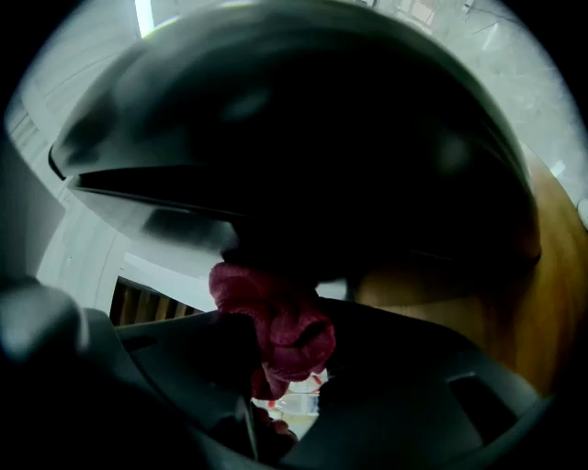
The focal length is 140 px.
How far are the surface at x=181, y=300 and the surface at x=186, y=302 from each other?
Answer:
56mm
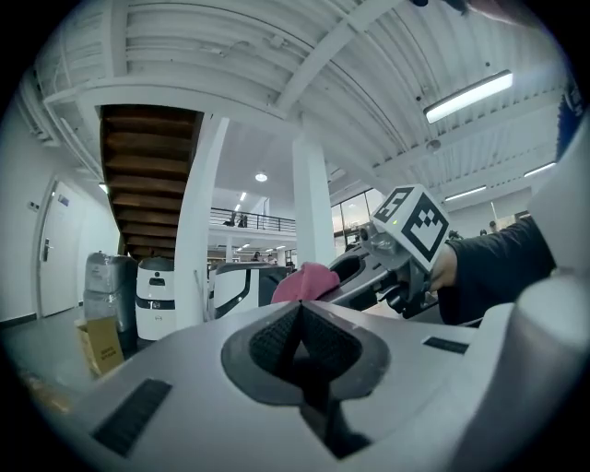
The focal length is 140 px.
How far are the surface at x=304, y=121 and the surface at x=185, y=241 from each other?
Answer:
1577mm
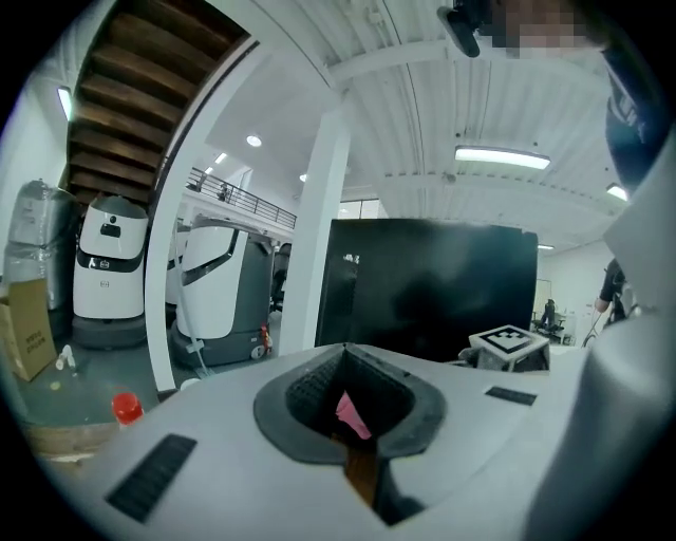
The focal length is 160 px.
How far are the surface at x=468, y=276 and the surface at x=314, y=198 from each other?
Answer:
1143mm
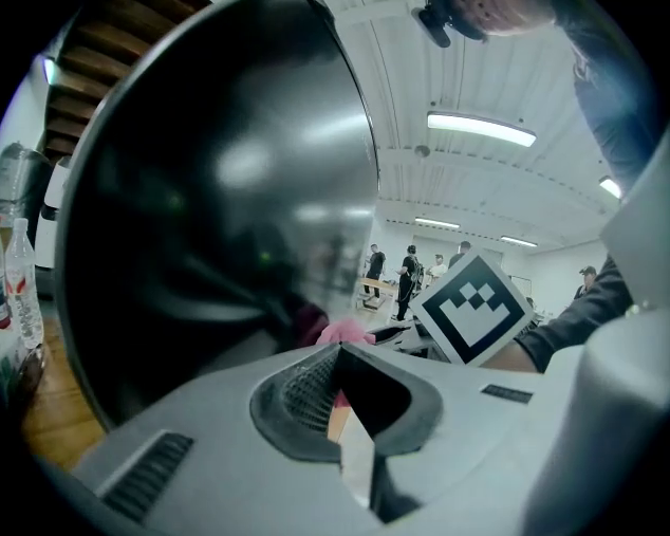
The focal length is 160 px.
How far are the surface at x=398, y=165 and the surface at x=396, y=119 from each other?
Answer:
1016mm
